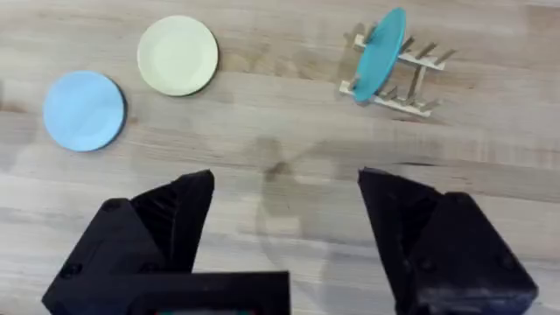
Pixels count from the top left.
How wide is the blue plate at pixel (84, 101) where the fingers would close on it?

~4.6 in

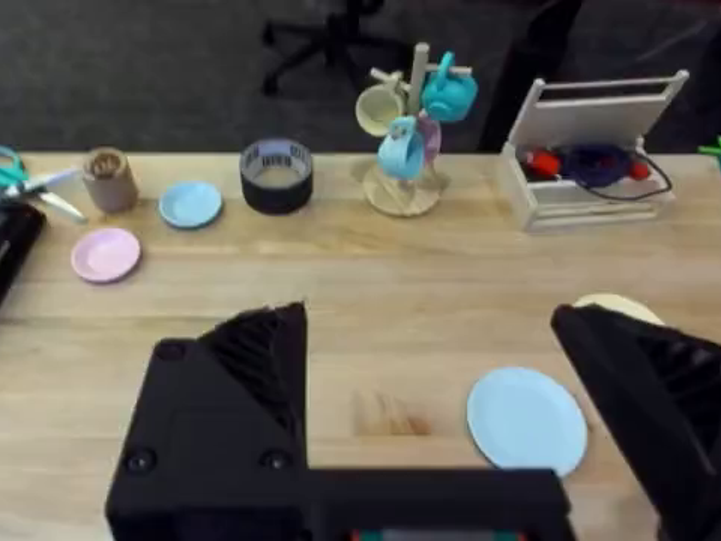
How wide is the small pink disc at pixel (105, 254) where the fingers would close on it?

~3.1 in

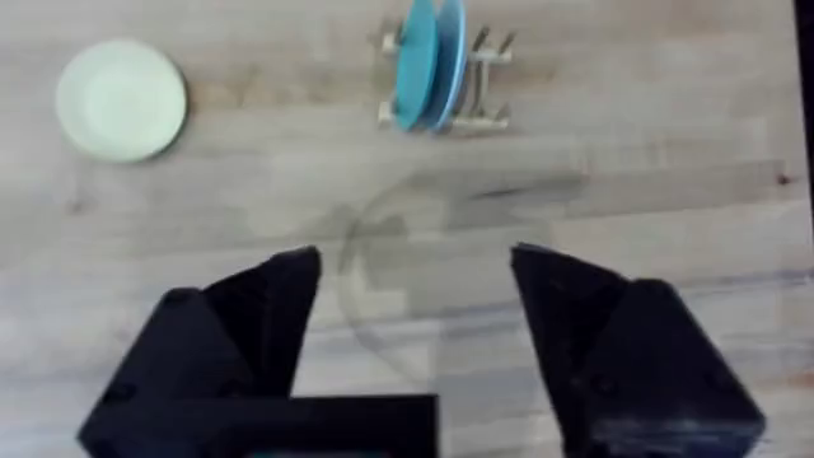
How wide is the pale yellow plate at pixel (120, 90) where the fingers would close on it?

~4.6 in

